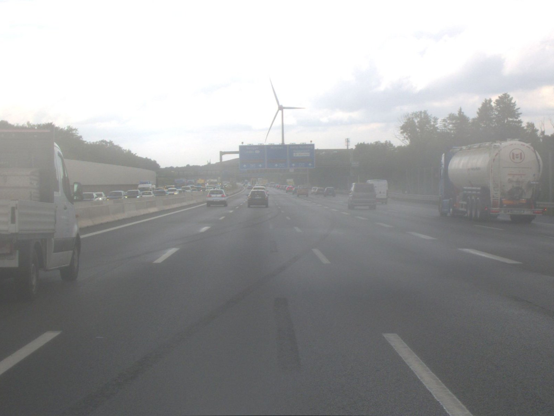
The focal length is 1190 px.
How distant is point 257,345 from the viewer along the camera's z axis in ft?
37.8

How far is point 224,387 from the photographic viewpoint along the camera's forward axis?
30.1 ft

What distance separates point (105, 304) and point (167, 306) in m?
0.91

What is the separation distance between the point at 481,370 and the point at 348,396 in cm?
183

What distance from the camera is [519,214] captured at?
52.8m

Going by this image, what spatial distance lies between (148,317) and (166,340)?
7.74 ft

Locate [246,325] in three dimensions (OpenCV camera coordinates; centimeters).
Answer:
(-35, 131, 1333)

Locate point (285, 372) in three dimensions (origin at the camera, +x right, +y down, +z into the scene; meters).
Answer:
(0.07, 1.39, 10.07)

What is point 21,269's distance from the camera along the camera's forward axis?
14.6 meters

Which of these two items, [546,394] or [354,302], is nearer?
[546,394]

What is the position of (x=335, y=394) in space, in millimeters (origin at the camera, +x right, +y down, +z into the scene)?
(438, 1380, 8842)

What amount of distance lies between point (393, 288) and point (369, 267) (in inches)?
195

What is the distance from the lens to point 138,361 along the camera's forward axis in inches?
415

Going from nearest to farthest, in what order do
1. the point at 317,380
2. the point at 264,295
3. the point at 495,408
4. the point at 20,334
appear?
the point at 495,408 < the point at 317,380 < the point at 20,334 < the point at 264,295

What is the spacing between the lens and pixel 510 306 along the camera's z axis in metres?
15.4

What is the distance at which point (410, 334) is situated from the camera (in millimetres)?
12499

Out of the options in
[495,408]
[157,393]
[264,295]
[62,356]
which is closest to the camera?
[495,408]

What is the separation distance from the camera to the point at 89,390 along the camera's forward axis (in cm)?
902

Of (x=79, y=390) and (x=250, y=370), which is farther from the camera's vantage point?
(x=250, y=370)

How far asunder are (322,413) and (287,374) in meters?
1.73

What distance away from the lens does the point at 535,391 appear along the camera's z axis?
9.17m

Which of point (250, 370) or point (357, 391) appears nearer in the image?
point (357, 391)

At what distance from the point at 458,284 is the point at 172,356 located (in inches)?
359
